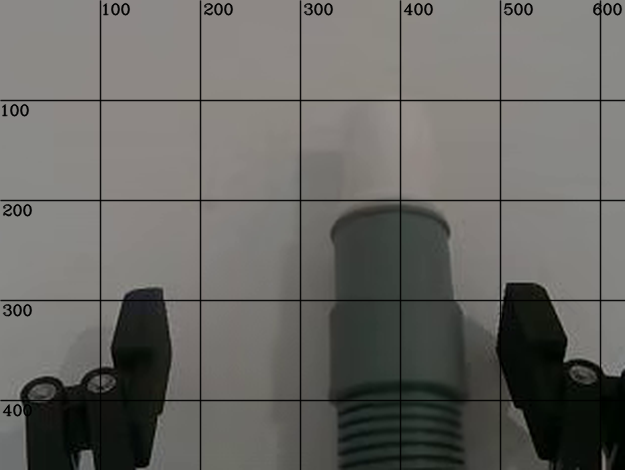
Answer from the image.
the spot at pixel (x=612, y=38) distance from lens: 0.21 m
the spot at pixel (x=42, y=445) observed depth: 0.13 m
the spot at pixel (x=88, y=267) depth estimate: 0.18 m
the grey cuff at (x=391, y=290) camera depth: 0.15 m
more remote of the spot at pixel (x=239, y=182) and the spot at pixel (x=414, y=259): the spot at pixel (x=239, y=182)
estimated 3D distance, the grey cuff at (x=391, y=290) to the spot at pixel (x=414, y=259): 0.01 m
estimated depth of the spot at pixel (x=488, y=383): 0.16 m
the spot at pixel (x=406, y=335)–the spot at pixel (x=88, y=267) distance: 0.08 m
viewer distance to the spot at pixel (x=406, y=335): 0.15 m
